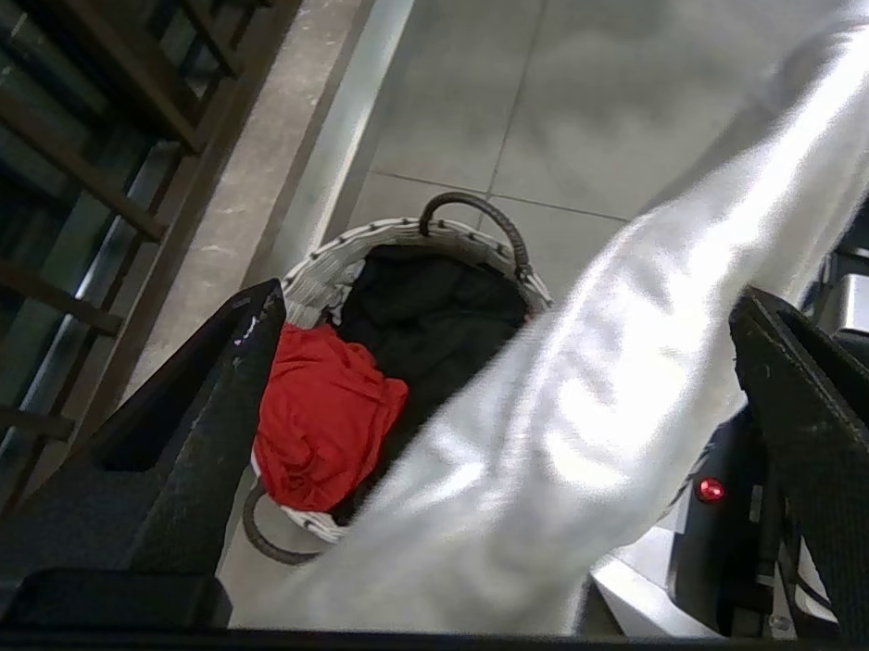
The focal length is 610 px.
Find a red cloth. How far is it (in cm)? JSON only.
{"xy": [325, 419], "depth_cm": 64.6}
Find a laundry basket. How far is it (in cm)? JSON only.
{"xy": [381, 239], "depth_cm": 73.4}
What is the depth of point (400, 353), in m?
0.702
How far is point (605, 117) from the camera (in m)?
1.120
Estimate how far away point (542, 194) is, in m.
1.083
